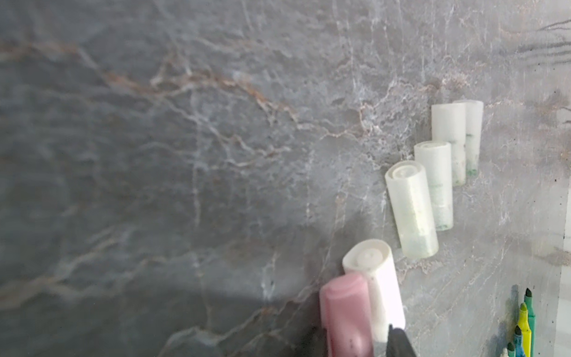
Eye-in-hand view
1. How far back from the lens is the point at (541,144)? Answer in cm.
30.3
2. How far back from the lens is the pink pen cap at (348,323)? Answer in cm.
9.1
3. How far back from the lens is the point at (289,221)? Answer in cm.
9.0
